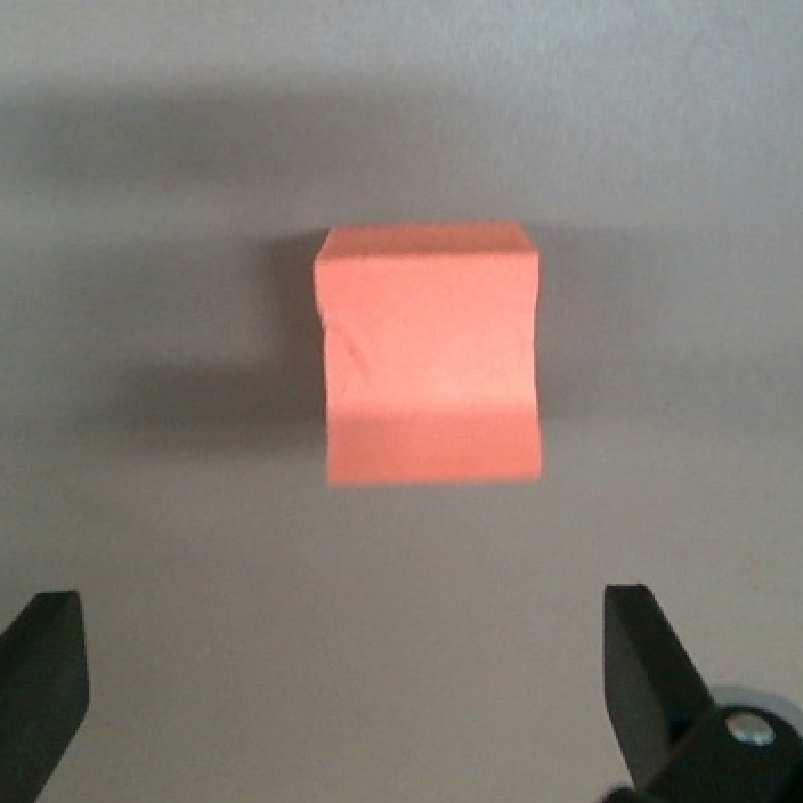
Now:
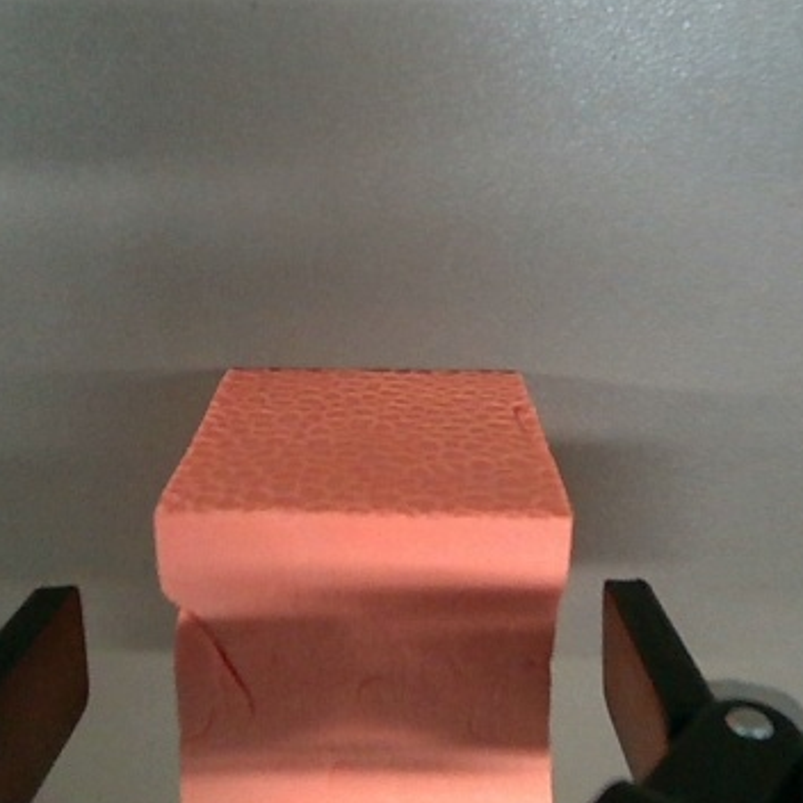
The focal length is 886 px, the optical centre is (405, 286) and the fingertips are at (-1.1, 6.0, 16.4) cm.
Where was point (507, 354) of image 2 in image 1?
[507, 208]
